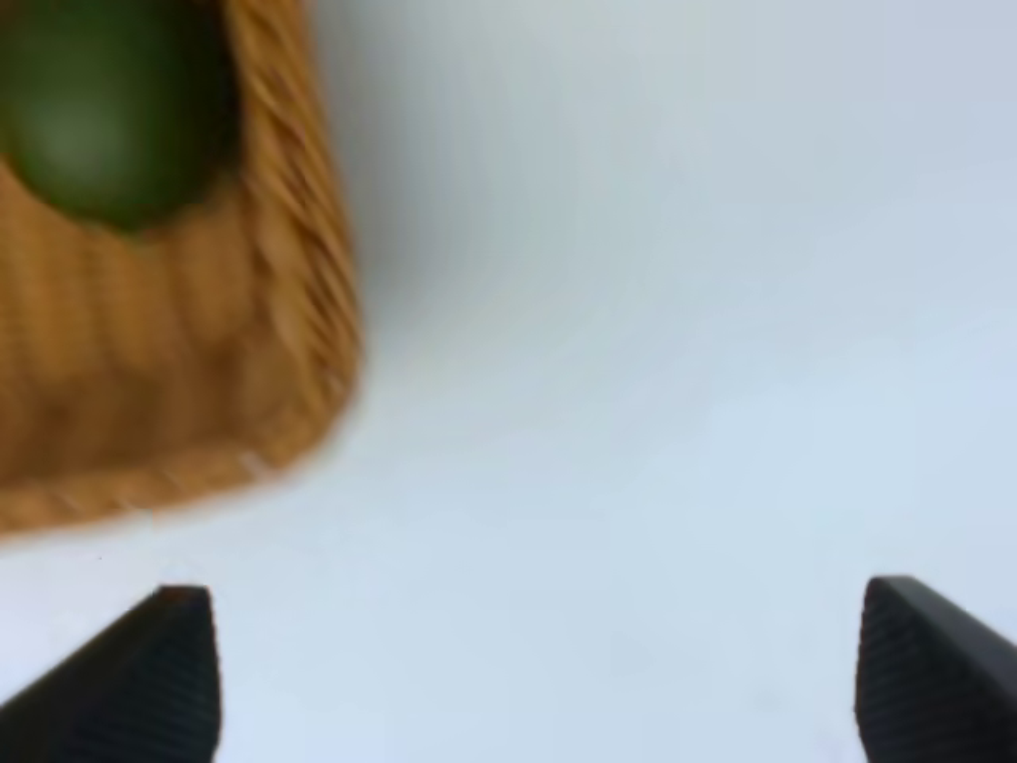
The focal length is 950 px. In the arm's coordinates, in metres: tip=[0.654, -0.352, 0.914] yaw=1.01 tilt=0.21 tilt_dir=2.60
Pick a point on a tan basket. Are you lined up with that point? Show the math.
Tan basket: pixel (178, 361)
Spot straight below the gripper: (520, 379)
Offset right in the picture ≈ -0.100 m
Offset up in the picture ≈ 0.010 m
Picture right, in the arm's axes = (cos(yaw), sin(yaw)) = (cos(1.01), sin(1.01)) = (0.532, 0.847)
Picture up, in the arm's axes = (-sin(yaw), cos(yaw)) = (-0.847, 0.532)
Move = offset right · picture right + offset up · picture up = -0.100 · (0.532, 0.847) + 0.010 · (-0.847, 0.532) = (-0.062, -0.079) m
Goal = tip + move = (0.654, -0.352) + (-0.062, -0.079) = (0.592, -0.431) m
Length of the move = √((-0.062)² + (-0.079)²) = 0.100 m
Lined up (within 0.02 m)? 0.100 ≥ 0.02, so no
